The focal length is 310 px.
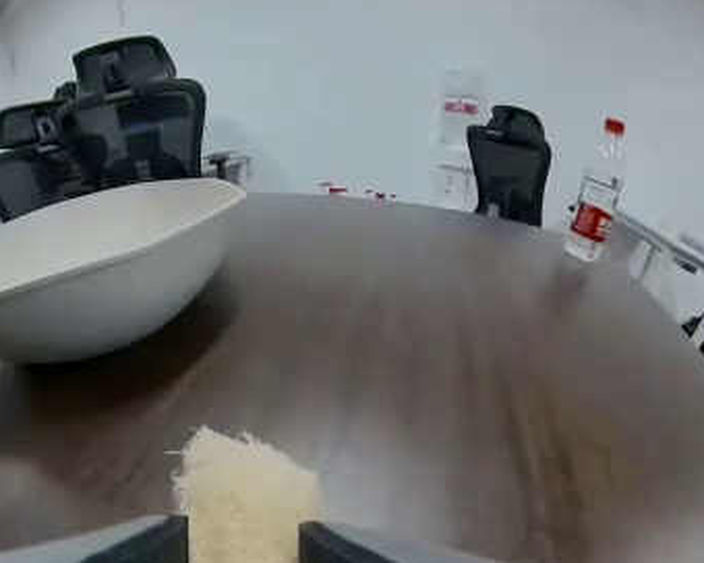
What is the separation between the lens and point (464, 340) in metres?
0.267

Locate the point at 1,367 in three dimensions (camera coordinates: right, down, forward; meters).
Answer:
(-0.289, 0.055, 0.149)

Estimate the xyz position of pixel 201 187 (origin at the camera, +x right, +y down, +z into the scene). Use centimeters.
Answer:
(-15.1, -10.8, 31.4)

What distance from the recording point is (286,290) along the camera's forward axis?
0.304 meters

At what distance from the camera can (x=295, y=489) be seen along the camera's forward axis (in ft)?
0.324

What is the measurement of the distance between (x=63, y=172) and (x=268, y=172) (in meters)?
1.721

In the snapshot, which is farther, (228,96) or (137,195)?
(228,96)

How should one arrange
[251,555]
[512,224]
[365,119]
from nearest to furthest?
[251,555] < [512,224] < [365,119]

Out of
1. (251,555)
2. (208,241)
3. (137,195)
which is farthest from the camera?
(137,195)

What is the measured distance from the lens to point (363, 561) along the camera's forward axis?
6.4 centimetres

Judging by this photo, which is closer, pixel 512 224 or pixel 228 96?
pixel 512 224

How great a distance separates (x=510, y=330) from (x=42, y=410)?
1.266 ft

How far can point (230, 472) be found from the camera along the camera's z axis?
0.092 meters

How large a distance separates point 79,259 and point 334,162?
2.367 m

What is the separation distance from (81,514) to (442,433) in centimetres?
20.2

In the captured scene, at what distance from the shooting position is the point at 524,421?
0.196m

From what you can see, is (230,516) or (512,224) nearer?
(230,516)

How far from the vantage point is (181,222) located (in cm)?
32.2

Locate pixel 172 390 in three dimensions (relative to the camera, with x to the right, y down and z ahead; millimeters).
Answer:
(-112, 67, 169)

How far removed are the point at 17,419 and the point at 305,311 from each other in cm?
24.4

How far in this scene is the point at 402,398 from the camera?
19.6 centimetres

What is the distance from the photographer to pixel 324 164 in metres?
2.487

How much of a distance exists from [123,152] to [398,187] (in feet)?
6.221
